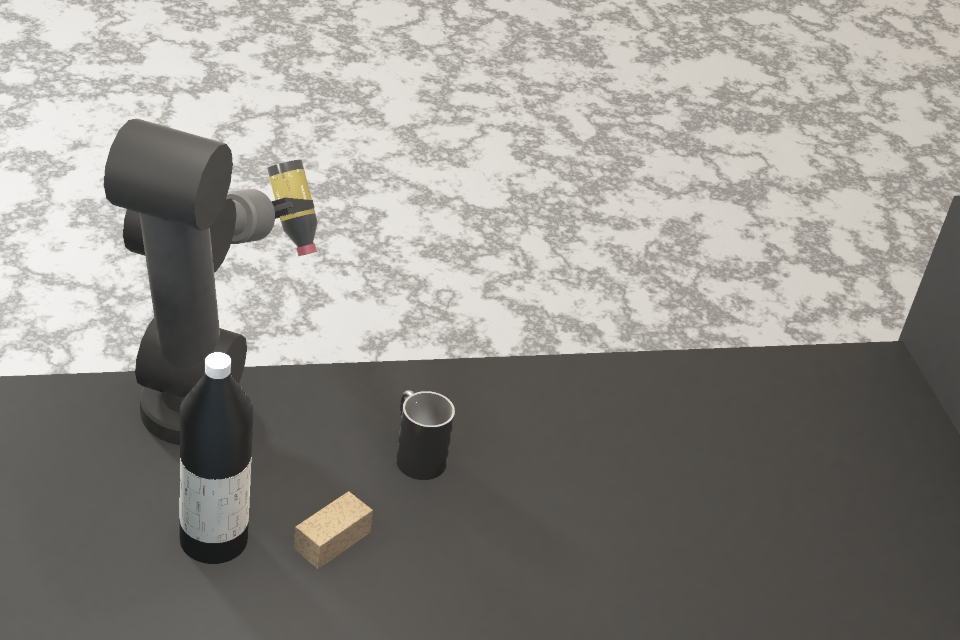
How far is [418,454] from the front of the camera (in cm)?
214.5

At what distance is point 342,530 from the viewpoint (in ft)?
6.644

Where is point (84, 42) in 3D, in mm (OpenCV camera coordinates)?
(-1156, -811, 4564)

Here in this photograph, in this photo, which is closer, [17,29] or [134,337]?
[134,337]

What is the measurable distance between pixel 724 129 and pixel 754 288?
762 millimetres

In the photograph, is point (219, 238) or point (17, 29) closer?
point (219, 238)

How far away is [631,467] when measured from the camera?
88.47 inches

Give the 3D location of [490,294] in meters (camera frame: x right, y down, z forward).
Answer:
(0.026, -0.064, 3.890)

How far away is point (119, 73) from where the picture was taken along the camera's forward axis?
445.9 cm

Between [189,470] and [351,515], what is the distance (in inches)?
9.41

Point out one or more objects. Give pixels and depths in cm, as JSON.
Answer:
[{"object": "bottle", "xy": [296, 188], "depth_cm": 240.6}, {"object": "box", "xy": [333, 529], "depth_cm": 202.4}]

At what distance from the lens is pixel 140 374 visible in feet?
6.972

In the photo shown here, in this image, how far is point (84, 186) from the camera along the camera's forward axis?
4.025 meters

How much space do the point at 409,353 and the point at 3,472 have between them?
1663mm

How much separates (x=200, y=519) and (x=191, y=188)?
1.403 ft

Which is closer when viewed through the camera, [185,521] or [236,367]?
[185,521]

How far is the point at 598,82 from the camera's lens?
4.755 metres

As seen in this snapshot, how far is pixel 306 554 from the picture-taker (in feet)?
6.663
